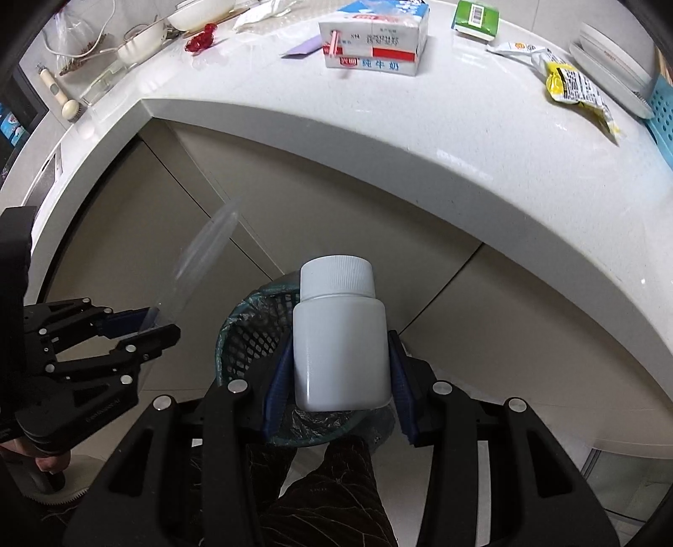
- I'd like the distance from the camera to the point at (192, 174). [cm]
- 37.8 centimetres.
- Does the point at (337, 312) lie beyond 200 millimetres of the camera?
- No.
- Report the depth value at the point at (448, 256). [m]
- 0.198 metres.
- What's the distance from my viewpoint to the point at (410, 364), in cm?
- 9.1 centimetres.
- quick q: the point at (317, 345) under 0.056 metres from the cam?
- No.
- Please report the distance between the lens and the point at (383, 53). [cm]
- 11.9 centimetres.
